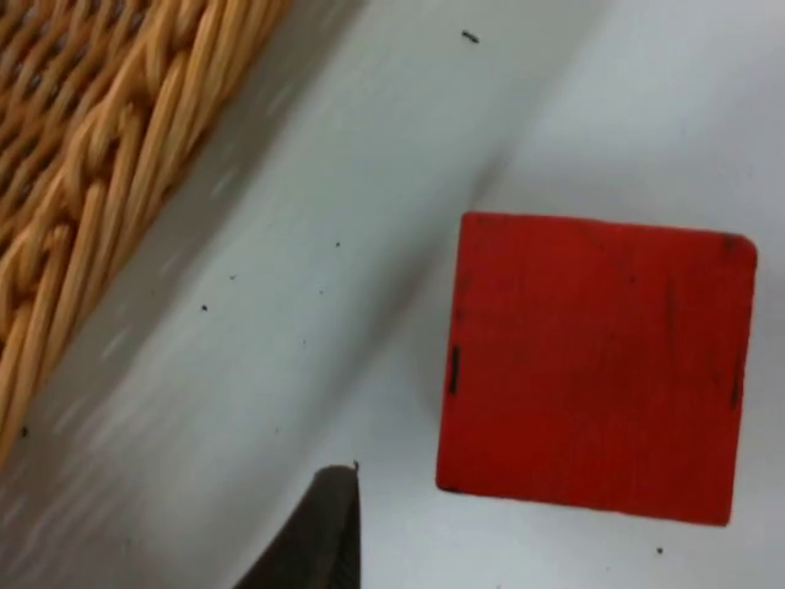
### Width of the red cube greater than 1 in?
Yes.

